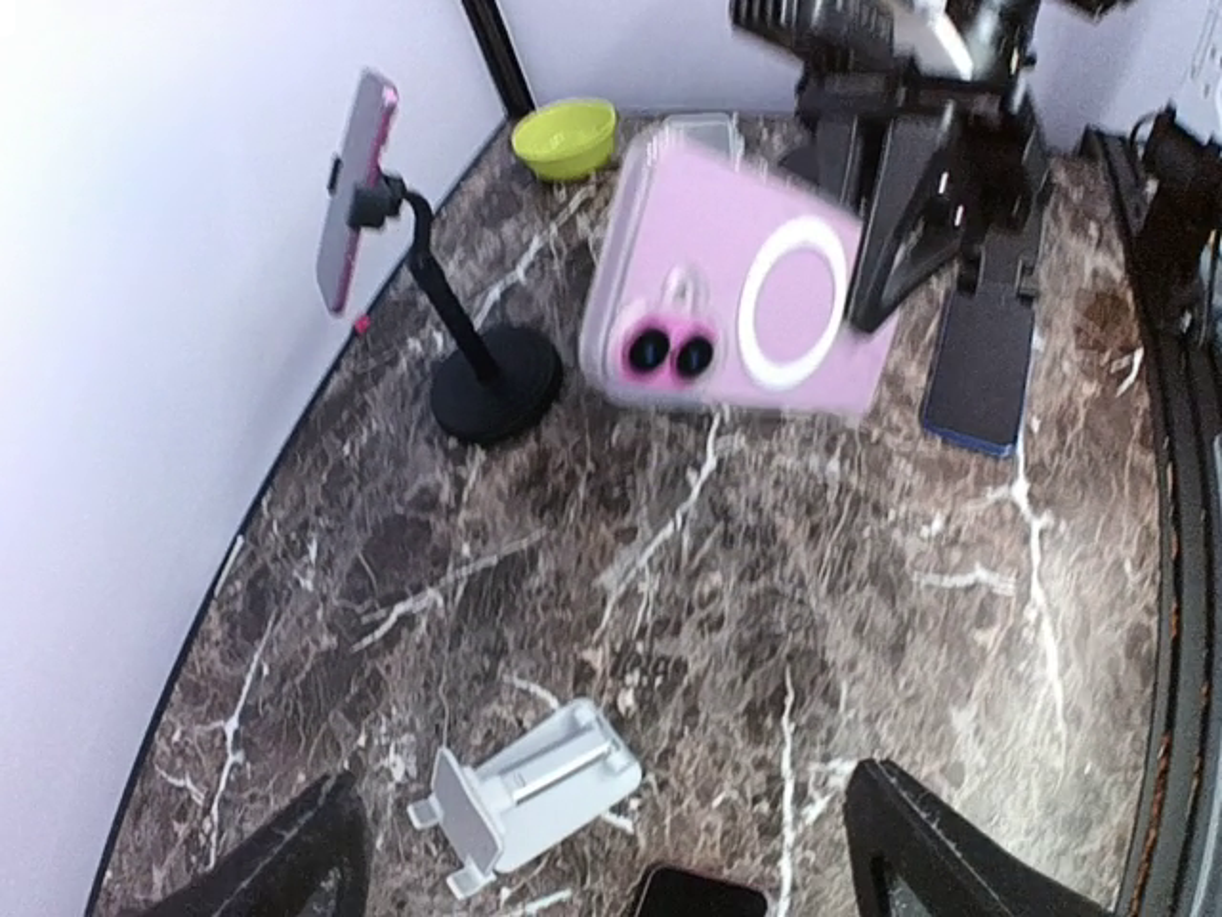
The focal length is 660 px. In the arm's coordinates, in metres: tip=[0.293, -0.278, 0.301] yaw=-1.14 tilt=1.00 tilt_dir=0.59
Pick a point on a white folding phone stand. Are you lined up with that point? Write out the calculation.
White folding phone stand: pixel (506, 810)
Where the gripper would land if it went straight down: (731, 820)
Error right in the picture ≈ -0.113 m
Error up in the picture ≈ 0.007 m
Picture right, in the arm's axes = (cos(yaw), sin(yaw)) = (cos(-1.14), sin(-1.14)) = (0.418, -0.909)
Picture up, in the arm's axes = (-sin(yaw), cos(yaw)) = (0.909, 0.418)
Move = error right * picture right + error up * picture up = -0.113 * (0.418, -0.909) + 0.007 * (0.909, 0.418) = (-0.041, 0.106) m
Target = tip + move = (0.293, -0.278) + (-0.041, 0.106) = (0.252, -0.172) m
Distance to move = sqrt((-0.041)^2 + 0.106^2) = 0.114 m
Lined up (within 0.02 m)? 0.114 >= 0.02, so no
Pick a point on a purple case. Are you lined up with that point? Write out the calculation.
Purple case: pixel (722, 249)
Where the gripper would land if it went straight down: (731, 820)
Error right in the picture ≈ 0.030 m
Error up in the picture ≈ 0.140 m
Picture right, in the arm's axes = (cos(yaw), sin(yaw)) = (cos(-1.14), sin(-1.14)) = (0.418, -0.909)
Picture up, in the arm's axes = (-sin(yaw), cos(yaw)) = (0.909, 0.418)
Move = error right * picture right + error up * picture up = 0.030 * (0.418, -0.909) + 0.140 * (0.909, 0.418) = (0.140, 0.031) m
Target = tip + move = (0.293, -0.278) + (0.140, 0.031) = (0.433, -0.247) m
Distance to move = sqrt(0.140^2 + 0.031^2) = 0.143 m
Lined up (within 0.02 m)? 0.143 >= 0.02, so no
